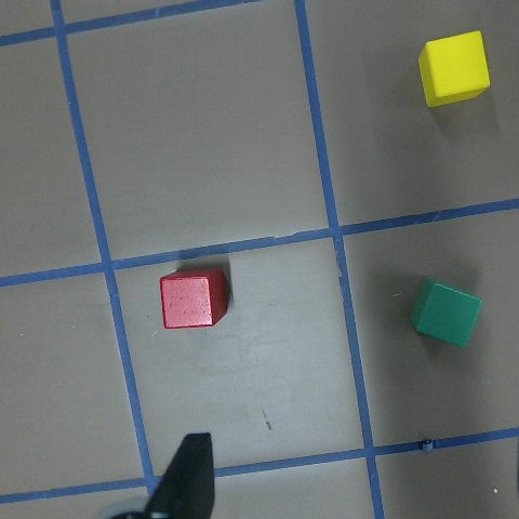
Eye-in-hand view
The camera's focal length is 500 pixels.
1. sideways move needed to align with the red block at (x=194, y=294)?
13.5 cm left or so.
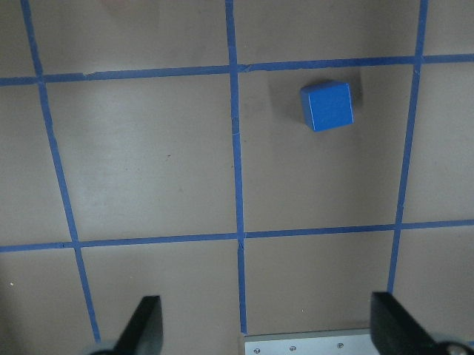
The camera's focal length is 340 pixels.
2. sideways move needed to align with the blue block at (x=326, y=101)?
9.1 cm right or so.
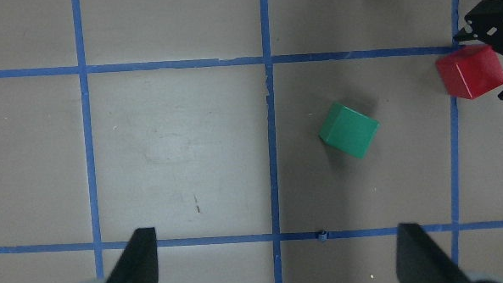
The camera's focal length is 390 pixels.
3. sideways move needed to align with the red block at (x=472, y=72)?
25.1 cm right or so.
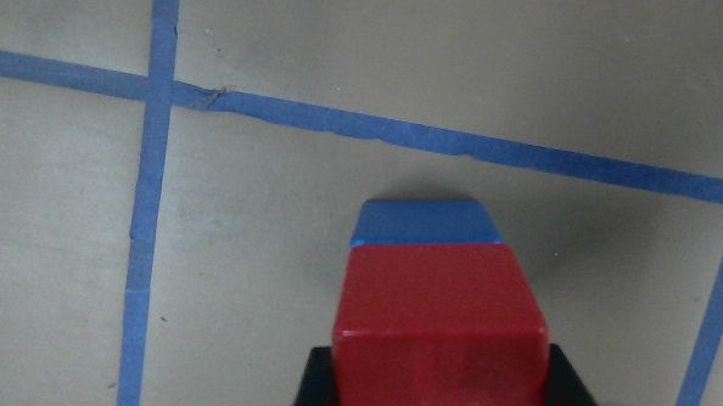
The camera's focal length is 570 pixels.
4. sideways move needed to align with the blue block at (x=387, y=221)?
1.3 cm left or so.
